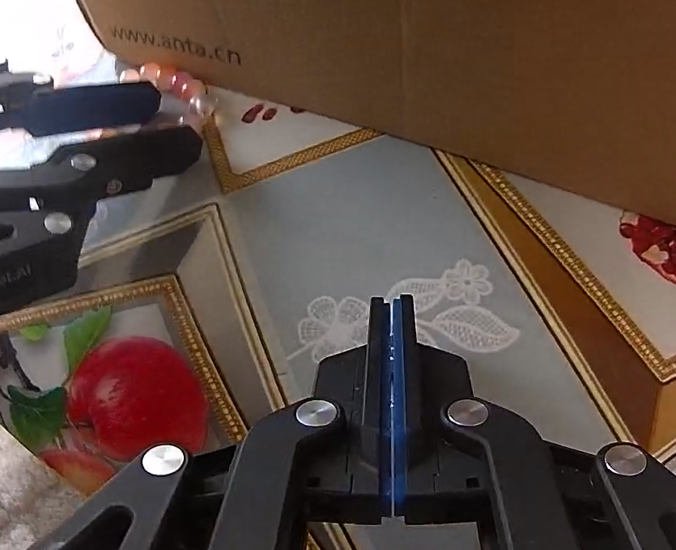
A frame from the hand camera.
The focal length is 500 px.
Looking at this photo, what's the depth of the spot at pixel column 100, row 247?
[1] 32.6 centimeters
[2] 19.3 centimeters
2
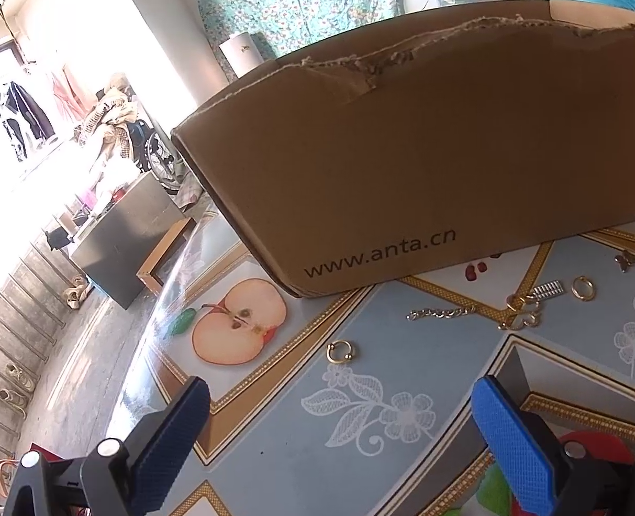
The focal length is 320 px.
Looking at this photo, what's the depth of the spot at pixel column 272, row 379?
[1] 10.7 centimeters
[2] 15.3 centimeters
2
